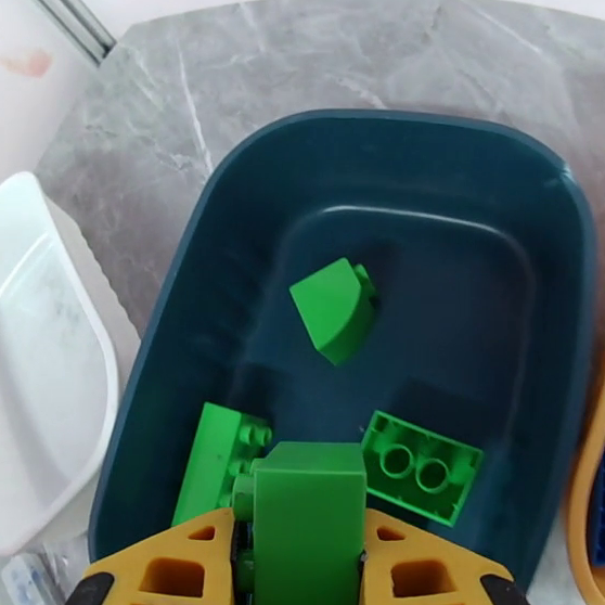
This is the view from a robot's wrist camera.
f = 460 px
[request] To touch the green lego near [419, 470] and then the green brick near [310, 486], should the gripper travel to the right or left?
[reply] left
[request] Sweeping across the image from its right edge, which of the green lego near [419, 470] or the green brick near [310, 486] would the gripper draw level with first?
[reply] the green lego
